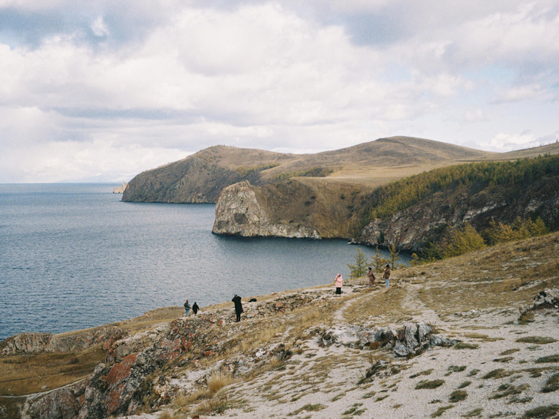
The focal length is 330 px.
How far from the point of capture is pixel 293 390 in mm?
12906

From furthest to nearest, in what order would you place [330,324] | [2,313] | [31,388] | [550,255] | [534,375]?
[2,313], [31,388], [550,255], [330,324], [534,375]

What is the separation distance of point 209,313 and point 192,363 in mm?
8173

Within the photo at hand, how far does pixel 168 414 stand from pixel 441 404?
1040cm

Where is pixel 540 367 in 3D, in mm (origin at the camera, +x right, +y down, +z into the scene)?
(6992, 4232, 8859)

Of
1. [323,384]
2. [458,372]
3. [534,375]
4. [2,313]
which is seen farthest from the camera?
[2,313]

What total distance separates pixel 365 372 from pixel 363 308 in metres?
12.6

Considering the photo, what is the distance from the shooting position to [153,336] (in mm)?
32312

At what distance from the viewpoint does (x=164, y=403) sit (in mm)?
16797

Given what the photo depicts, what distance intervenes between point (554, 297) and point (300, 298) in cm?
2198

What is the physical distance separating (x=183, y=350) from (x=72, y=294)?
186ft

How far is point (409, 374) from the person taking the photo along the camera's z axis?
36.6ft

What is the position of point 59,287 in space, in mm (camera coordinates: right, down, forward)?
(-48621, 17225, 73000)

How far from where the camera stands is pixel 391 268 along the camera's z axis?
59531mm

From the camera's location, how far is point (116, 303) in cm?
6606

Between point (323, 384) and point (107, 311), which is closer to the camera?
point (323, 384)

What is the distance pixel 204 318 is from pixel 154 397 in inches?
456

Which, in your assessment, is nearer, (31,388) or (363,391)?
(363,391)

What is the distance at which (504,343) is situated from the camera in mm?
11898

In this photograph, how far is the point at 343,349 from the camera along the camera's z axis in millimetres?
16766

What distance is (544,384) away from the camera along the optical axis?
7.75m

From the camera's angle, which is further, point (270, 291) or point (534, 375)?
point (270, 291)

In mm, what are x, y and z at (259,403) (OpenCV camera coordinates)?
(-774, 7379, 12570)
